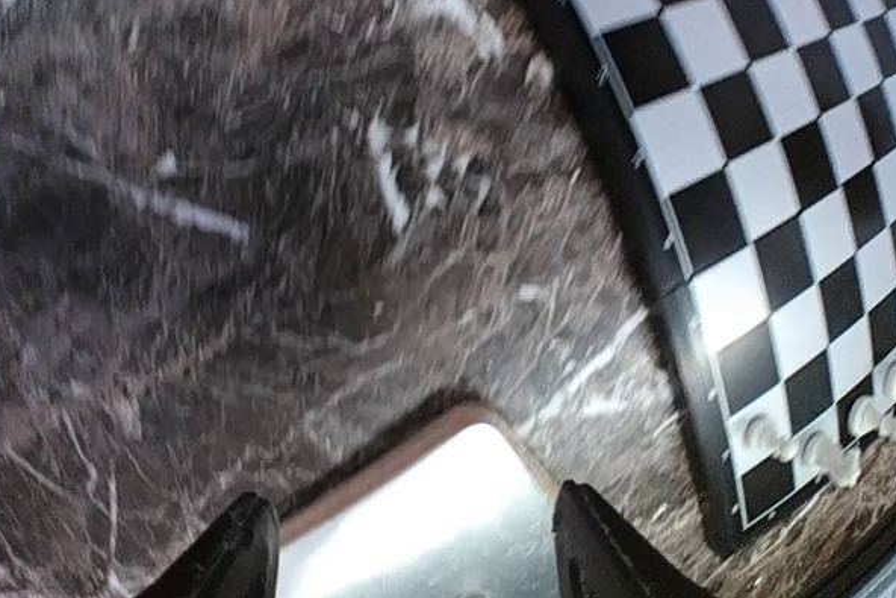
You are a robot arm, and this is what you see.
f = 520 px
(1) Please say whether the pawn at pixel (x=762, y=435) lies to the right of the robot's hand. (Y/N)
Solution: Y
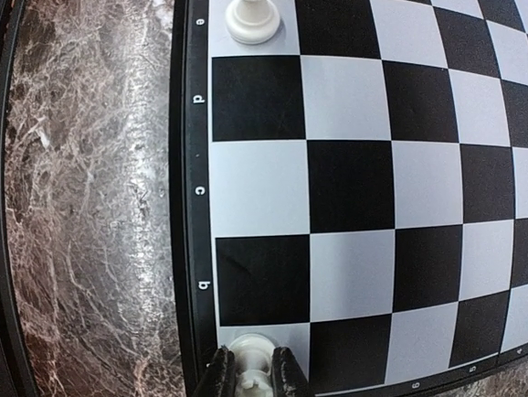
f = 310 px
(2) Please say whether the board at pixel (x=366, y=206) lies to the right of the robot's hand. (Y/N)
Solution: Y
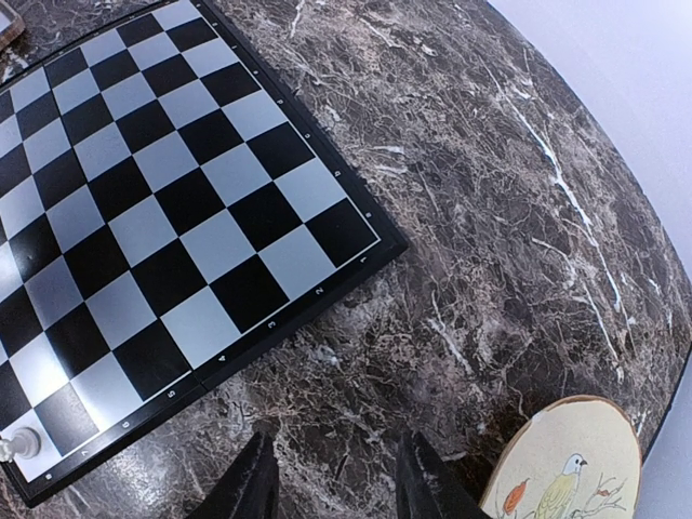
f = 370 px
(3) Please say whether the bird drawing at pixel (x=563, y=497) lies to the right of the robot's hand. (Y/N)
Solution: Y
